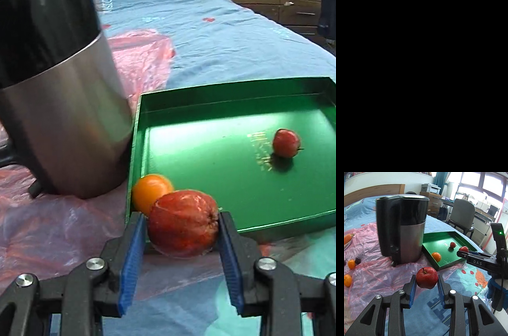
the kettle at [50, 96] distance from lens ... 0.178m.
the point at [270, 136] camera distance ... 0.279m.
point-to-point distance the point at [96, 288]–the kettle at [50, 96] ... 0.163m.
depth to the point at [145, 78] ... 0.378m.
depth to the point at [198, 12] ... 0.715m.
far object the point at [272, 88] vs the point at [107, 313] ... The point at [272, 88].
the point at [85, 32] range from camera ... 0.170m.
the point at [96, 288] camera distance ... 0.073m.
